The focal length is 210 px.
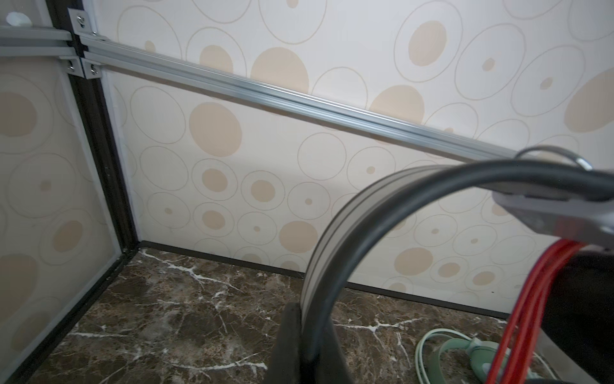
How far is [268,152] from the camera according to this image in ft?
1.498

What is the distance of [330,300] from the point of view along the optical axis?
0.211ft

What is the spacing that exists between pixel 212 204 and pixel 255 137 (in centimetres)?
20.1

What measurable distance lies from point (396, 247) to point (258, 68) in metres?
0.519

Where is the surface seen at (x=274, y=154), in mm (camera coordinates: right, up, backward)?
(-64, 75, -457)

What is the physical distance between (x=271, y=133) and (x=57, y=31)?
33.5 cm

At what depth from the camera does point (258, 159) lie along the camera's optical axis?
46.5 centimetres

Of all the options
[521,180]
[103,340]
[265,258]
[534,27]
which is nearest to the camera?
[521,180]

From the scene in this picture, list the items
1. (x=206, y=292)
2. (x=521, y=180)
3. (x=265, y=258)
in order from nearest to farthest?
(x=521, y=180)
(x=206, y=292)
(x=265, y=258)

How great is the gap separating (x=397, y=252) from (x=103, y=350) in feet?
2.153

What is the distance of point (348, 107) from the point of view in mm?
381

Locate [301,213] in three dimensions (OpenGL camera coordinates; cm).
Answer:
(-0.9, -5.0, -53.5)

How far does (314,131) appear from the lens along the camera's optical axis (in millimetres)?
428

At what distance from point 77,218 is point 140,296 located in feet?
0.636

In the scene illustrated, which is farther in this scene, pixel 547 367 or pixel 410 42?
pixel 547 367

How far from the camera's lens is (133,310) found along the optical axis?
17.11 inches

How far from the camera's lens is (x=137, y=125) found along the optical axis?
0.433 m

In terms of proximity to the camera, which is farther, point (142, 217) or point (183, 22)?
point (142, 217)

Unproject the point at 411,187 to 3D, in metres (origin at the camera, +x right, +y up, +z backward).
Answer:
(0.032, 0.001, -0.064)

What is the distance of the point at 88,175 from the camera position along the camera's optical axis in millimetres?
437

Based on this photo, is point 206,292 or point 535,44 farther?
point 206,292

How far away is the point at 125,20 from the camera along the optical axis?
0.346 meters

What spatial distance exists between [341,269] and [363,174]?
431 mm
